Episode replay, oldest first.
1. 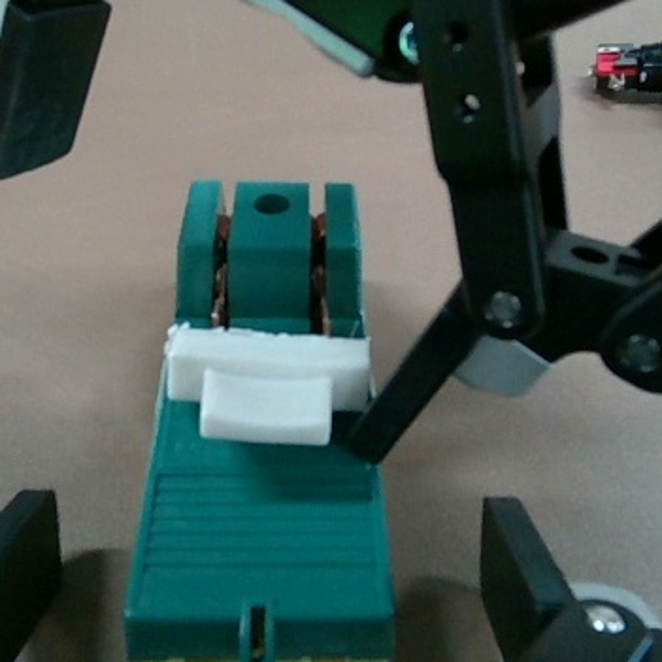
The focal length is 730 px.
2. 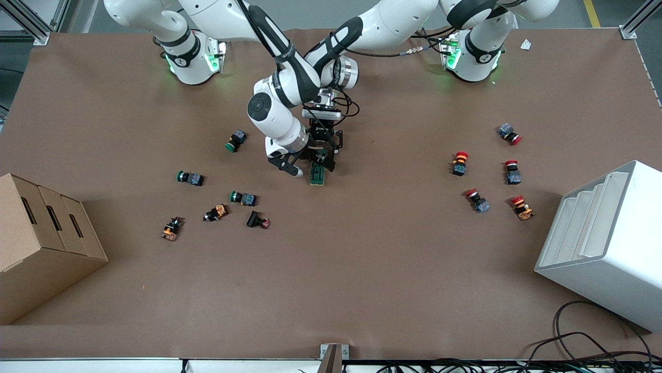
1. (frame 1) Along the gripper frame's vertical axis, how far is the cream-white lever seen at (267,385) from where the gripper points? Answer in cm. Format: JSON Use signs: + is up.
{"up_cm": 4.3}
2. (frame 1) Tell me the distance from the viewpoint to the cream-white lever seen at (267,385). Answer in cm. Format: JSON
{"result_cm": 13.0}
